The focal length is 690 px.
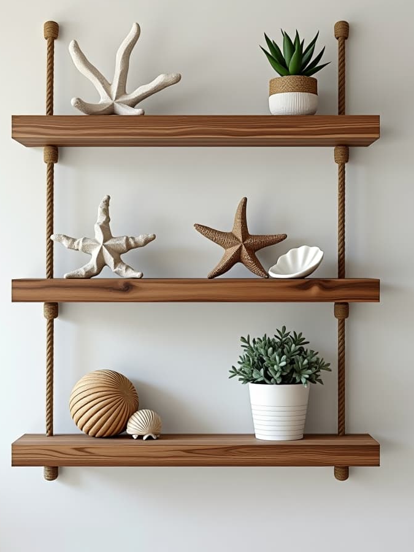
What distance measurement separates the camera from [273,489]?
4.81 ft

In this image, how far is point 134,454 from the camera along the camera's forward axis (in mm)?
1329

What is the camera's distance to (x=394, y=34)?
1475 millimetres

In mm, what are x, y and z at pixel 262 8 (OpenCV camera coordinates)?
(118, -574, 1468)

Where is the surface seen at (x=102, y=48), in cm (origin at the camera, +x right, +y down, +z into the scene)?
(-22, -49, 147)

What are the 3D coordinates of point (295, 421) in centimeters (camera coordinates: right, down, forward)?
(18, 29, 137)

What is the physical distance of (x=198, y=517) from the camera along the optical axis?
147cm

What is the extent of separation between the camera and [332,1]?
147 cm

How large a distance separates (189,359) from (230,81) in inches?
23.6

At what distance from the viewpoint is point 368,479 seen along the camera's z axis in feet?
4.82

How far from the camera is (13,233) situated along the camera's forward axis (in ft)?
4.83

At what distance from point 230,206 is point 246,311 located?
0.74ft

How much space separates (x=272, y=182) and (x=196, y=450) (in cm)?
58

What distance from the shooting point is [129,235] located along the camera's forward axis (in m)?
1.47

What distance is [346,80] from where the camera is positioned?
4.84 feet

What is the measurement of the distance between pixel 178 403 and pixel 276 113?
2.08 feet

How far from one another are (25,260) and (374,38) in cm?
89

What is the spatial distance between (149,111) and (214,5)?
0.27m
